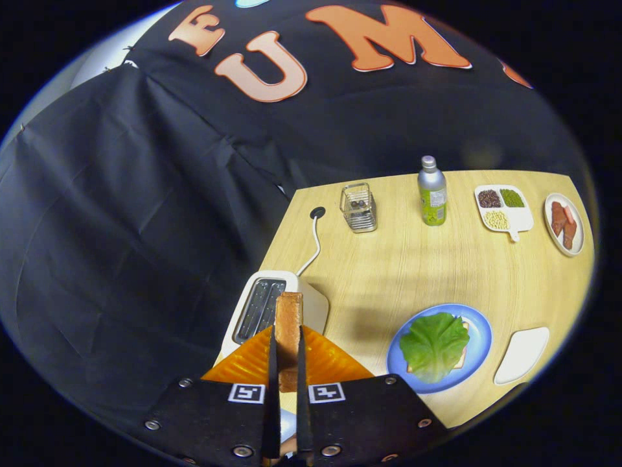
depth from camera for the surface at (361,287)
A. 18.5 inches
B. 11.2 inches
A.
Estimate the distance that separates the surface at (228,181) and the surface at (334,388).
A. 76.0 inches
B. 39.3 inches
B.
Under 10 inches from the camera, the surface at (168,104)?
A. No
B. Yes
A.
In terms of depth, which comes first from the camera: the surface at (171,184) or the surface at (334,388)?
A. the surface at (334,388)
B. the surface at (171,184)
A.
What's the range from the camera to the surface at (228,181)?
A. 7.5 inches
B. 16.4 inches
C. 3.5 inches
D. 35.9 inches
D.
How far into the scene is the surface at (133,343), counting from the camera?
A. 12.3 inches
B. 20.9 inches
B.
Along the viewing direction, how far away is the surface at (240,325)?
A. 61.1 inches
B. 29.0 inches
C. 13.7 inches
C.
